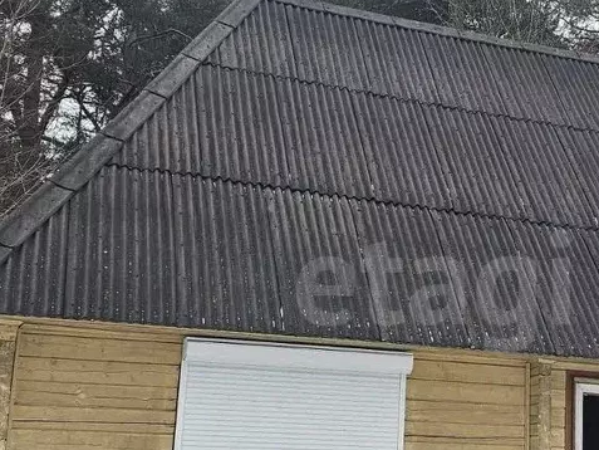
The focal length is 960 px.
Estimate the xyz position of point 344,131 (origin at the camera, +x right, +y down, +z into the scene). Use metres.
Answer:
(0.49, -0.99, 10.31)

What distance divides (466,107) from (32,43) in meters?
10.8

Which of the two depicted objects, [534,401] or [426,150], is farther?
[426,150]

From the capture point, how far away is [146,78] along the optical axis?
20.8 metres

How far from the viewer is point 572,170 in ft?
35.3

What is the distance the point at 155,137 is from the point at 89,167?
0.85 m

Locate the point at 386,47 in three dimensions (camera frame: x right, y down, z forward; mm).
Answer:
(1096, -2218, 12165)

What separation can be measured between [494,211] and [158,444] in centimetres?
410

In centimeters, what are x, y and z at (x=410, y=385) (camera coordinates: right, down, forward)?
(97, 141, 838)

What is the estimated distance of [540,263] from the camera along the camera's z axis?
9164 mm

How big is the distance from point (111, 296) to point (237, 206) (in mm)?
1695

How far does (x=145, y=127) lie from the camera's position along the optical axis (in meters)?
9.40

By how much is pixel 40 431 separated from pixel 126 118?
3.17 m

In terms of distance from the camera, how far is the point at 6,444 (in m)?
7.49

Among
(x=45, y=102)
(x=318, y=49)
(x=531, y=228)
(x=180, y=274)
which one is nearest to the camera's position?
(x=180, y=274)

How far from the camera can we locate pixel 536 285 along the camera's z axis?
8.83 m

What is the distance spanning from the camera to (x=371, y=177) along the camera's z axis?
9676 mm

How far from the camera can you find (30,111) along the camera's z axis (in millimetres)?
19379

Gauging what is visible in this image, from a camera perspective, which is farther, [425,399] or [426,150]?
[426,150]

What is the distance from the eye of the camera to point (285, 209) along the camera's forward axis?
29.3 ft

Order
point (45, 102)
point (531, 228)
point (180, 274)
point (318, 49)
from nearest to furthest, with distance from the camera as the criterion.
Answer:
point (180, 274)
point (531, 228)
point (318, 49)
point (45, 102)

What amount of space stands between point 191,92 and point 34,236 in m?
2.87

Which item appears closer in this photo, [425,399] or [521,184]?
[425,399]
